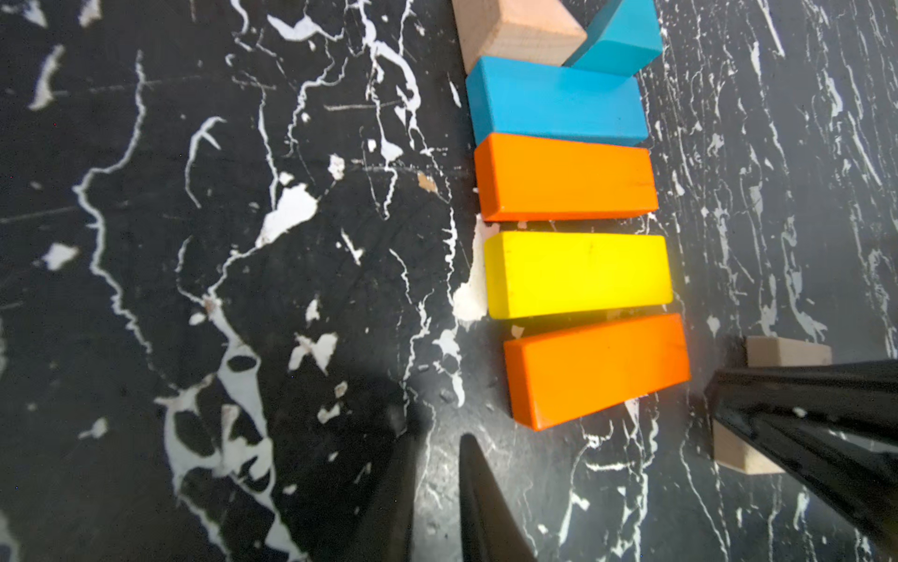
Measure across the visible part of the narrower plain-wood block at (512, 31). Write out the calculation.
Physical size ≈ 4.8 cm
Edges: (458, 36), (581, 26)
Size in the image = sqrt((581 - 458)^2 + (36 - 26)^2) = 123 px
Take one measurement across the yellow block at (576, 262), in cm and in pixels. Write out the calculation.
Physical size ≈ 2.8 cm
Edges: (574, 233), (581, 310)
Size in the image = sqrt((581 - 574)^2 + (310 - 233)^2) = 77 px
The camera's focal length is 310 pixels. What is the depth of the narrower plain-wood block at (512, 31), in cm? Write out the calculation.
Depth = focal length * physical size / size in the image = 310 * 4.8 / 123 = 12.1 cm
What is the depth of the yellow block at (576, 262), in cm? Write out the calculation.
Depth = focal length * physical size / size in the image = 310 * 2.8 / 77 = 11.3 cm
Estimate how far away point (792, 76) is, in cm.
25.4
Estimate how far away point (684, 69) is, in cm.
19.8
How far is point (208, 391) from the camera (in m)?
0.089
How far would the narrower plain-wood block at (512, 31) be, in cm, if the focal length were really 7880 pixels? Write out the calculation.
Depth = focal length * physical size / size in the image = 7880 * 4.8 / 123 = 307.5 cm
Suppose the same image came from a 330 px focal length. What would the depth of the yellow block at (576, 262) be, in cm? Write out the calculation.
Depth = focal length * physical size / size in the image = 330 * 2.8 / 77 = 12.0 cm
